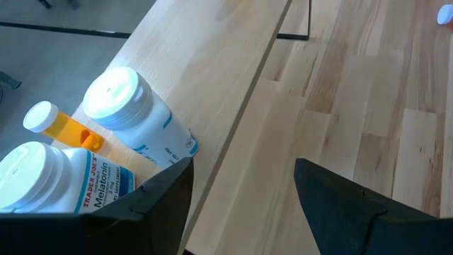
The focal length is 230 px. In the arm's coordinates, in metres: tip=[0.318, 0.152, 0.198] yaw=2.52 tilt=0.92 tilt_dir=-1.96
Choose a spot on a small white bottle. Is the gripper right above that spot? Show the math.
Small white bottle: pixel (123, 105)
Where the gripper would land: (286, 227)
Gap right in the picture ≈ -0.066 m
Gap up in the picture ≈ 0.039 m
Picture right, in the arm's axes = (cos(yaw), sin(yaw)) = (cos(2.52), sin(2.52)) = (-0.813, 0.582)
Picture up, in the arm's axes = (-sin(yaw), cos(yaw)) = (-0.582, -0.813)
Move = gap right × picture right + gap up × picture up = -0.066 × (-0.813, 0.582) + 0.039 × (-0.582, -0.813) = (0.031, -0.070) m
New position = tip + move = (0.318, 0.152) + (0.031, -0.070) = (0.349, 0.082) m
Distance to move = √(0.031² + (-0.070)²) = 0.077 m
Lined up (within 0.02 m)? 0.077 ≥ 0.02, so no
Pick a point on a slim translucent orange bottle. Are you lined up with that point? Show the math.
Slim translucent orange bottle: pixel (46, 121)
Where the gripper would land: (286, 227)
Gap right in the picture ≈ -0.163 m
Gap up in the picture ≈ 0.059 m
Picture right, in the arm's axes = (cos(yaw), sin(yaw)) = (cos(2.52), sin(2.52)) = (-0.813, 0.582)
Picture up, in the arm's axes = (-sin(yaw), cos(yaw)) = (-0.582, -0.813)
Move = gap right × picture right + gap up × picture up = -0.163 × (-0.813, 0.582) + 0.059 × (-0.582, -0.813) = (0.098, -0.143) m
New position = tip + move = (0.318, 0.152) + (0.098, -0.143) = (0.416, 0.009) m
Distance to move = √(0.098² + (-0.143)²) = 0.173 m
Lined up (within 0.02 m)? 0.173 ≥ 0.02, so no
